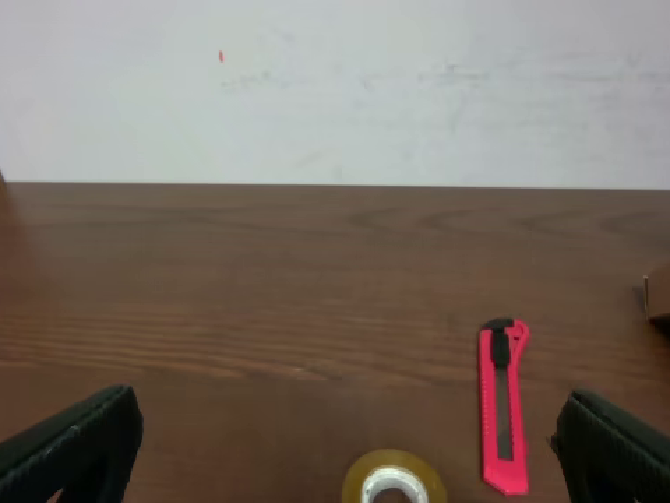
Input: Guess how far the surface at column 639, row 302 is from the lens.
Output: around 383 mm
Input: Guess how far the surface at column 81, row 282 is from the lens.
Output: around 444 mm
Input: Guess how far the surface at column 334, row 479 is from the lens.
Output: around 259 mm
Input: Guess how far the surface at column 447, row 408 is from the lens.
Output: around 299 mm
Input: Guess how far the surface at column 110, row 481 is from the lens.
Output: around 89 mm
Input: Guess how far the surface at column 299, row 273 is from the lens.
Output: around 444 mm
